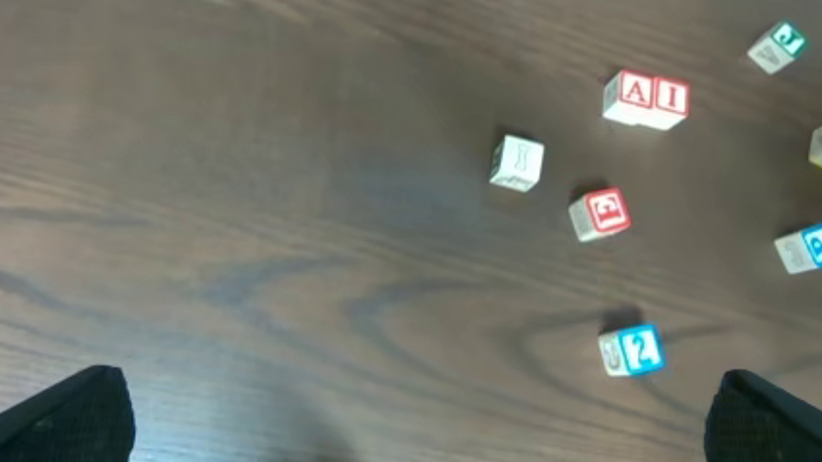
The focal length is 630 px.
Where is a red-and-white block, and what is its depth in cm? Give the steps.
Pixel: (645, 99)
Edge pixels: (604, 92), (690, 109)
Span in the image = √((690 - 604)² + (109 - 92)²) = 88 px
Actual span ≈ 6.9 cm
Depth = focal length × actual span / span in the image = 630 × 6.9 / 88 = 49.4 cm
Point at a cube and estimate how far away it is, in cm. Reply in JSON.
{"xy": [807, 248], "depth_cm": 48.4}
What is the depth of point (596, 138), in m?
0.515
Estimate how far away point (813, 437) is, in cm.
7.2
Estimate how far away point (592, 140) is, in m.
0.513
